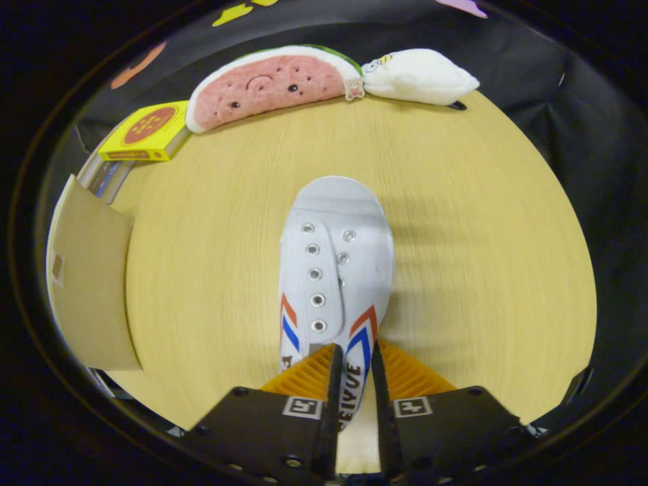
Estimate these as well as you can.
Estimate the camera's range to the wooden table at (465, 270). Give it in cm.
16.9

Estimate the camera's range to the surface at (263, 198). Give it in cm.
23.2

Estimate the camera's range to the surface at (436, 347). Give it in cm.
14.5

Estimate the camera's range to the surface at (383, 88). Give it in cm.
22.8

Estimate the camera's range to the surface at (198, 140). Give it in cm.
31.3

Estimate the camera's range to the surface at (490, 217). Give it in cm.
18.7

What is the distance between the camera and the surface at (239, 374)? Give it in cm.
15.1

Tell me the distance from the viewpoint to the surface at (246, 360). Give it in cm.
15.7

